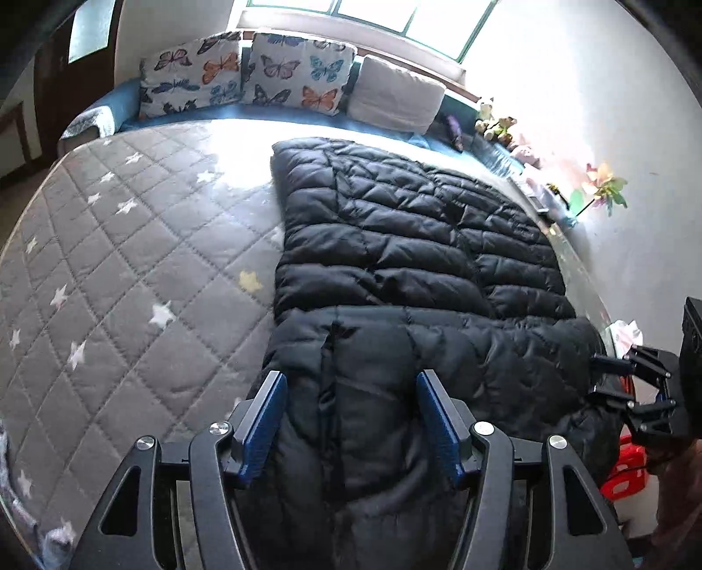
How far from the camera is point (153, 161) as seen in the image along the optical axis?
0.303 metres

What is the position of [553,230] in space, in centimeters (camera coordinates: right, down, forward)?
(62.7, -22.2, 65.3)

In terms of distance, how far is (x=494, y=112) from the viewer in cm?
177.5

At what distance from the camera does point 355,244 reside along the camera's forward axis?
0.241m

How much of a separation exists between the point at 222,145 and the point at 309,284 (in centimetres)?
35.0

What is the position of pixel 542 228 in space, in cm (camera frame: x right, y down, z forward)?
(54.4, -21.0, 61.5)

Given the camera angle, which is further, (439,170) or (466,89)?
(466,89)

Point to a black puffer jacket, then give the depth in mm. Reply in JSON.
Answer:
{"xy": [408, 263], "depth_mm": 255}

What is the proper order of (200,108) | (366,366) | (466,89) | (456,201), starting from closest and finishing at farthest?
(366,366), (456,201), (200,108), (466,89)

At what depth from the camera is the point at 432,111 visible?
1.687 m

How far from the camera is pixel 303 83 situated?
1397mm

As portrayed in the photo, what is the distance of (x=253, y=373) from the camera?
211mm

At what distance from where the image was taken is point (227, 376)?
0.203 metres

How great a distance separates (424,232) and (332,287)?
0.476 feet

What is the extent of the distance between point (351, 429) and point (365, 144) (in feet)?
1.909

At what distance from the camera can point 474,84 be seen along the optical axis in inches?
73.87

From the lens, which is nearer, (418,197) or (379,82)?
(418,197)

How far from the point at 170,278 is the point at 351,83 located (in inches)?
81.49
